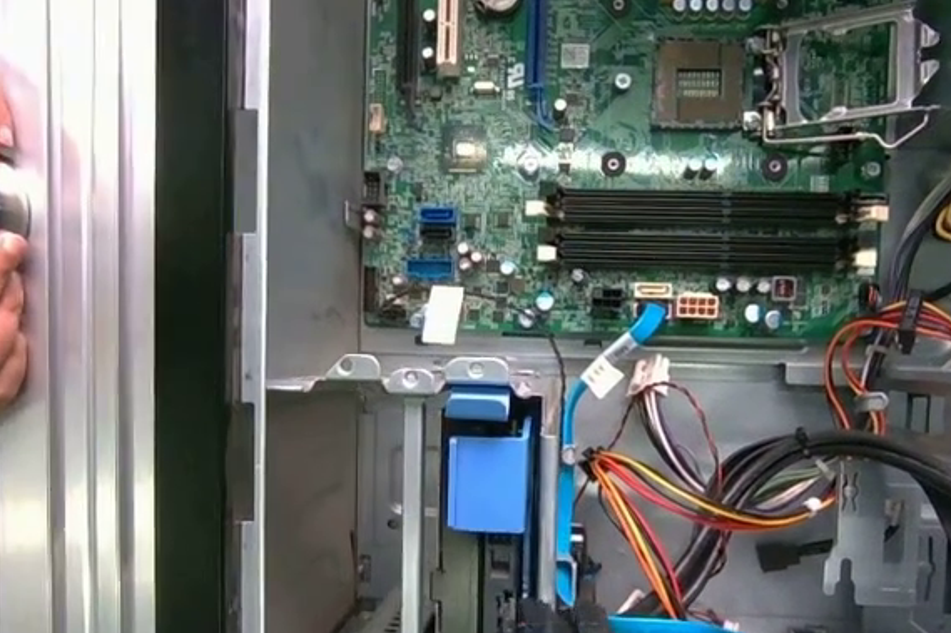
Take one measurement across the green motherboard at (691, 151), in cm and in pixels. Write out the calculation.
Real size ≈ 24.1 cm
Edges: (366, 142), (882, 157)
Apparent size = √((882 - 366)² + (157 - 142)²) = 516 px
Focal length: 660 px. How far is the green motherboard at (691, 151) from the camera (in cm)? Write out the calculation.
Depth = focal length · real size / apparent size = 660 · 24.1 / 516 = 30.8 cm
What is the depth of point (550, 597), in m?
0.19
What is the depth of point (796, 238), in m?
0.30
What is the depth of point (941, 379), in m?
0.24
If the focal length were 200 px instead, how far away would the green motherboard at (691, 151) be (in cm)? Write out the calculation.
Depth = focal length · real size / apparent size = 200 · 24.1 / 516 = 9.3 cm
